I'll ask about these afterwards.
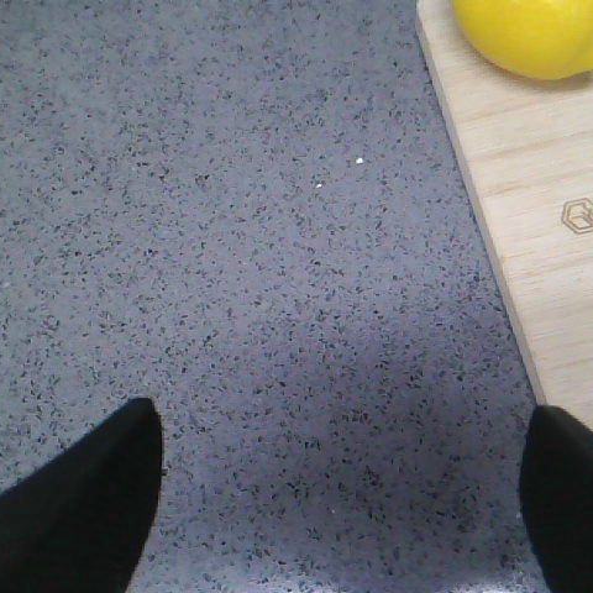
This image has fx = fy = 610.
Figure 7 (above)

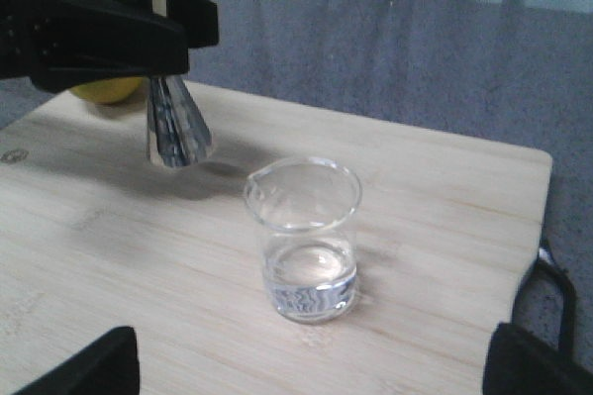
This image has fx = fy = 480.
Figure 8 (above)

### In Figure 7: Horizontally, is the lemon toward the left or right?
right

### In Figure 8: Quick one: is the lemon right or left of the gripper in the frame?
left

